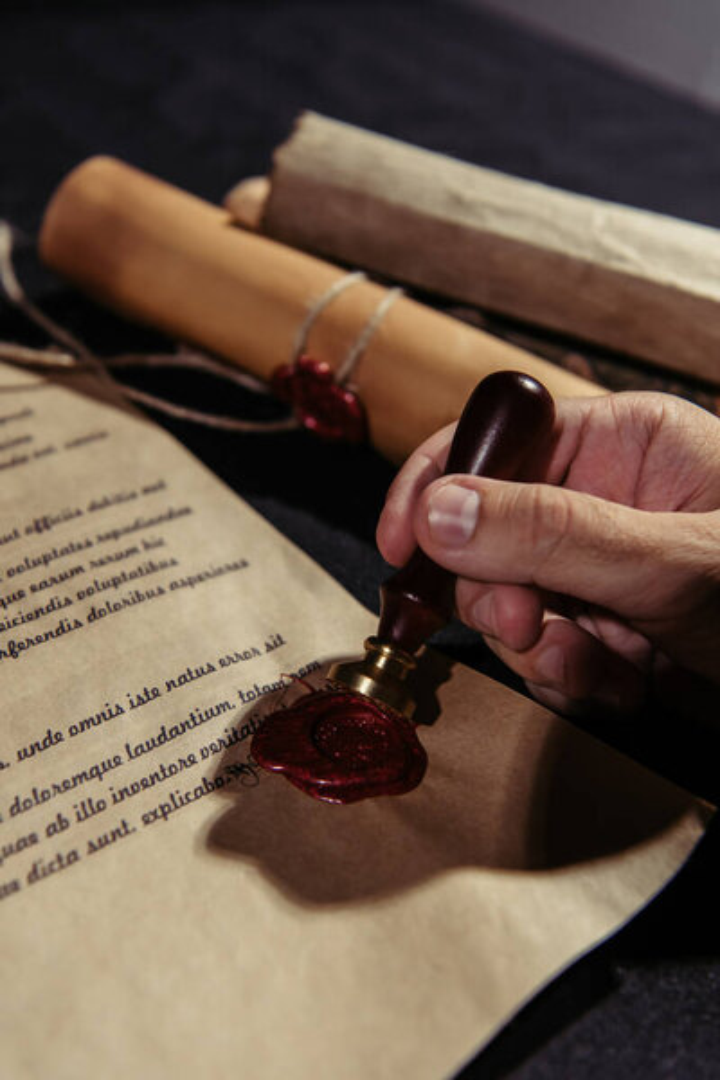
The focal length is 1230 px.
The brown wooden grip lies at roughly 26.0 centimetres from the camera.
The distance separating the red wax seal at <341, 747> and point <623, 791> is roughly 5.8 centimetres.
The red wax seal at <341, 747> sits 25.5 centimetres from the camera.
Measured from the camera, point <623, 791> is 25.1 centimetres away.
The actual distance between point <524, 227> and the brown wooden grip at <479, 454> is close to 11.2 centimetres.
